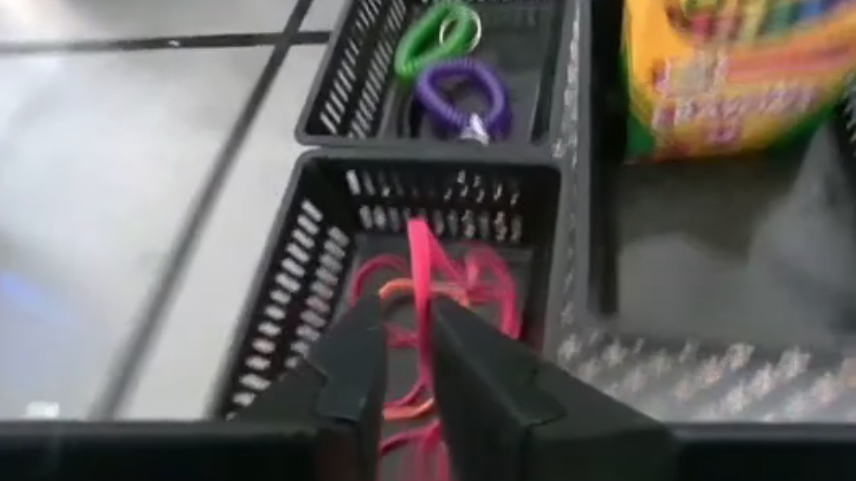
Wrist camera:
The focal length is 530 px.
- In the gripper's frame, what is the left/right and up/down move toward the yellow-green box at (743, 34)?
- It's 12 cm to the right and 6 cm up.
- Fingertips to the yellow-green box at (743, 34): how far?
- About 16 cm straight-line.
